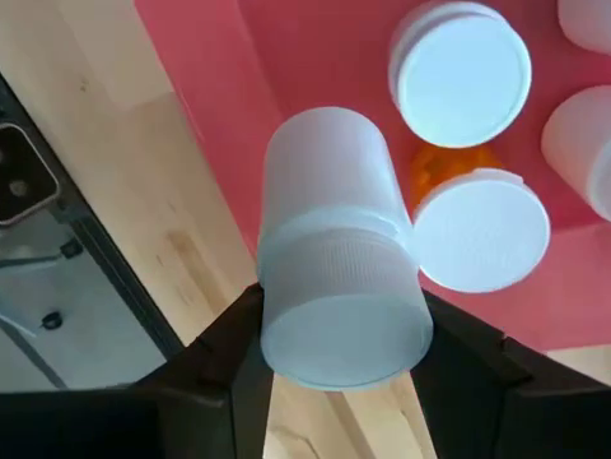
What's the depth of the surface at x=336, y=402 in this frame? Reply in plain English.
Close to 29.3 cm.
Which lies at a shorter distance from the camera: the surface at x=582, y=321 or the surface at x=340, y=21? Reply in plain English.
The surface at x=340, y=21 sits closer.
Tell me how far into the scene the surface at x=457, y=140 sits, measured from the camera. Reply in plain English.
Maybe 12.1 cm.
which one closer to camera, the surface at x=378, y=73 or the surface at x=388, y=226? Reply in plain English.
The surface at x=388, y=226 is closest.
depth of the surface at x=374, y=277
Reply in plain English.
Close to 7.8 cm.
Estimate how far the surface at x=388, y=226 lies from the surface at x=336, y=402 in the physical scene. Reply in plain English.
approx 23.6 cm
